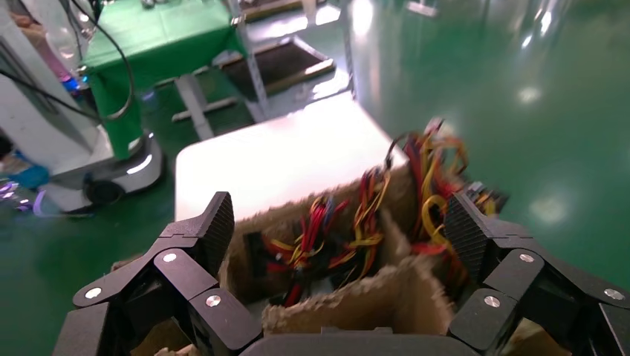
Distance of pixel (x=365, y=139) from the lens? 0.92 meters
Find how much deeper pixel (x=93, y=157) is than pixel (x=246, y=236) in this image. 1.39 meters
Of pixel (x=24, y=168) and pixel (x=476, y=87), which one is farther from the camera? Pixel (x=476, y=87)
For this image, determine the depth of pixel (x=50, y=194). 1.79 meters
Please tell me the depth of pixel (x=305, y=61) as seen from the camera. 1.87 meters
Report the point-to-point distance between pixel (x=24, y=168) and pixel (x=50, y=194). 0.22 meters
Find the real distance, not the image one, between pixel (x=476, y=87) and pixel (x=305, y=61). 1.20 meters
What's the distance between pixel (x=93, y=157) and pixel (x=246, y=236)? 1.81 meters
